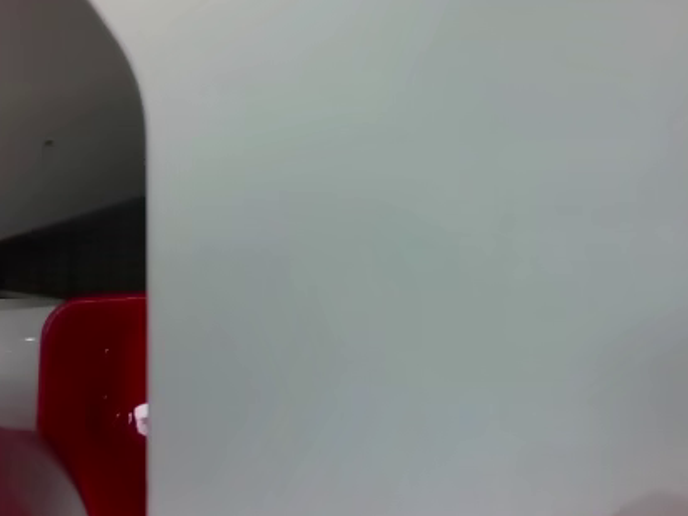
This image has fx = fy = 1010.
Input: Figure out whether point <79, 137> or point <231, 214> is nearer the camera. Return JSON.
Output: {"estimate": "point <231, 214>"}
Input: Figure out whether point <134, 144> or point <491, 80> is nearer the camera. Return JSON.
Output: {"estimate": "point <491, 80>"}
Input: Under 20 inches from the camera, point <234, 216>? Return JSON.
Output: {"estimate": true}
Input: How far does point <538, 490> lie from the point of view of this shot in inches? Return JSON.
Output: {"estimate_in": 7.9}
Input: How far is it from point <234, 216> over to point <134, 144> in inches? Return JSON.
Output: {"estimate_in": 26.7}
